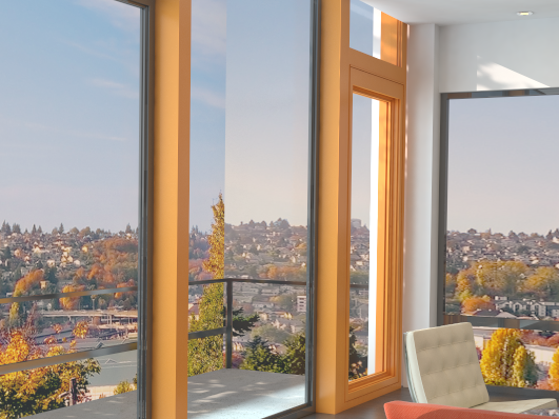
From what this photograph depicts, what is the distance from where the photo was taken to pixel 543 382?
25.0 feet

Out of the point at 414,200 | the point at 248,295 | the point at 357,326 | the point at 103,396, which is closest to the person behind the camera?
the point at 103,396

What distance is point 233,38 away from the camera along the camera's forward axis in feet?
20.0

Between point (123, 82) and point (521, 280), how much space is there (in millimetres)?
4067

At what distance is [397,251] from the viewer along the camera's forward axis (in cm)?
794

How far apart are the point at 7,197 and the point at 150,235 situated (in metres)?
1.01

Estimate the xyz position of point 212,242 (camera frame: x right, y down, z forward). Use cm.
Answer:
(-42, 21, 589)

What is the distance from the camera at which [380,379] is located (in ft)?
25.3

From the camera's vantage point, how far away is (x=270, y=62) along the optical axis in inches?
255

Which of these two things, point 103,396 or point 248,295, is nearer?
point 103,396

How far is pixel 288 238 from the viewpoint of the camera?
6.71m

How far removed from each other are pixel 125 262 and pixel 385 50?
3615 millimetres

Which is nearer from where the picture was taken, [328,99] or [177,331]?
[177,331]

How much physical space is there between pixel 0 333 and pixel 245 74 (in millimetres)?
2533

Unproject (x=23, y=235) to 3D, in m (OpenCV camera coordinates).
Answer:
(-1.21, 0.13, 4.56)

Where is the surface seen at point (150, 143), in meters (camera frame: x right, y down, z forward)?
(-0.72, -0.36, 5.31)

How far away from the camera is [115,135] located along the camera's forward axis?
5.12m

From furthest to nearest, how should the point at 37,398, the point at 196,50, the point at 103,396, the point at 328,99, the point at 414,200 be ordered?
the point at 414,200
the point at 328,99
the point at 196,50
the point at 103,396
the point at 37,398

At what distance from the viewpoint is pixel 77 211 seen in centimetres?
487

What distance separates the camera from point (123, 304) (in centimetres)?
518

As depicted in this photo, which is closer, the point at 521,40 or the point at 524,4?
the point at 524,4

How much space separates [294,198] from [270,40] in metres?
1.13

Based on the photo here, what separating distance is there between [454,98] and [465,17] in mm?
725
